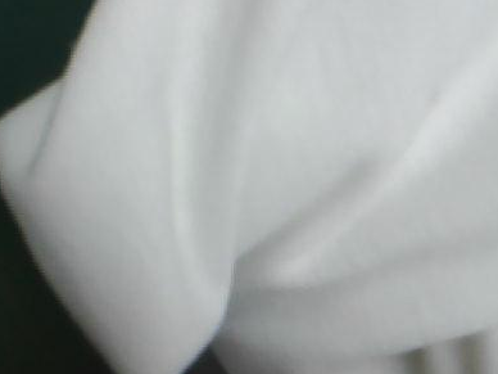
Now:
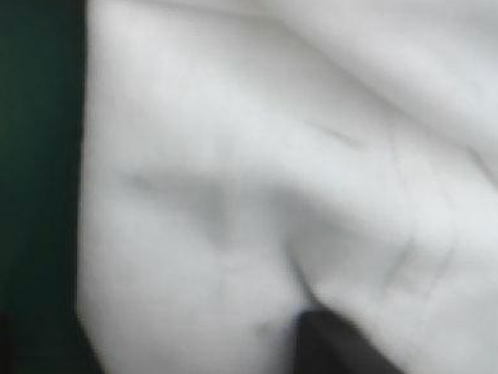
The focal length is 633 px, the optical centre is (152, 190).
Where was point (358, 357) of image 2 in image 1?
on the gripper
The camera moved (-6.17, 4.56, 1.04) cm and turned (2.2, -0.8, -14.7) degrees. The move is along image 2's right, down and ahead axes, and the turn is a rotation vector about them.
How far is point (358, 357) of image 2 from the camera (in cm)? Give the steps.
In image 1: it moves with the camera, so can't triangulate
Depth ≈ 9.7 cm
